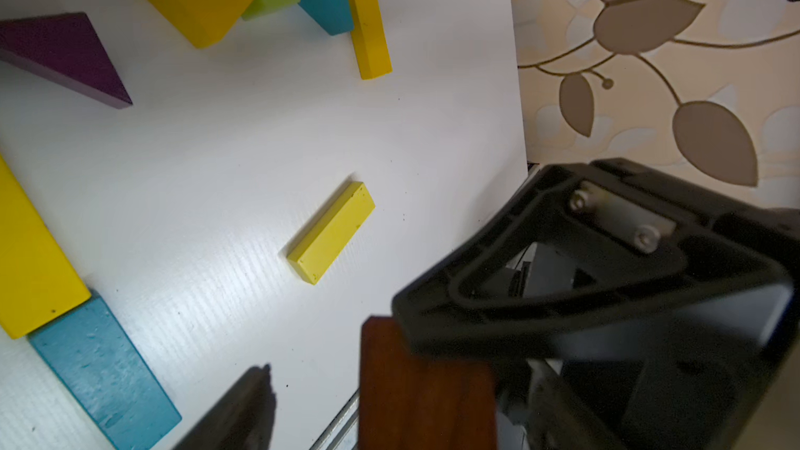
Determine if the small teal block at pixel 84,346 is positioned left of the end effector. Yes
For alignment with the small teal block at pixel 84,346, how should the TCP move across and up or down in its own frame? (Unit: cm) Left 15.6 cm and down 5.7 cm
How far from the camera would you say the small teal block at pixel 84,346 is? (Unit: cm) 17.4 cm
